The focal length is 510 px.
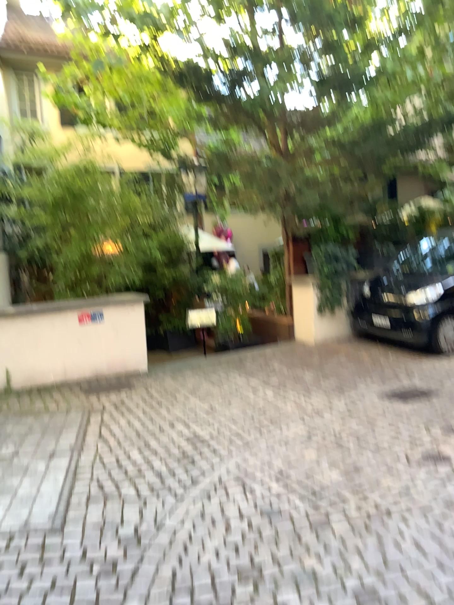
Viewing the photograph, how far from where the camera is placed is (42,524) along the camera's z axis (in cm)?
269

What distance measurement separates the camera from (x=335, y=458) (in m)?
3.39

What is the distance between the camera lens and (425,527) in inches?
102

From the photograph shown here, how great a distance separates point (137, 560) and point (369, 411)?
2.42 metres

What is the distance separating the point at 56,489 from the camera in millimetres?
3086

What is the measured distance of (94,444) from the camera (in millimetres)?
3744

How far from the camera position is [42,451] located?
367cm

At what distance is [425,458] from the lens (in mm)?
3375

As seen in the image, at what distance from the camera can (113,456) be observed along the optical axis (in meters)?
3.56

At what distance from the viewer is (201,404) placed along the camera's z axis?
4.58 metres

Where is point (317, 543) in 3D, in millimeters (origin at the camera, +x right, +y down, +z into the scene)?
(438, 1195, 2436)

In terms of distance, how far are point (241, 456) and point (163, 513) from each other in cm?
82

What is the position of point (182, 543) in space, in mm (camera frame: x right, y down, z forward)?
(-218, 1229, 2504)

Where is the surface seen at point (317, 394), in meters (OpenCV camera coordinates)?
(0.84, 0.92, 4.69)

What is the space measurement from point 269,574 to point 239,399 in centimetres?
250
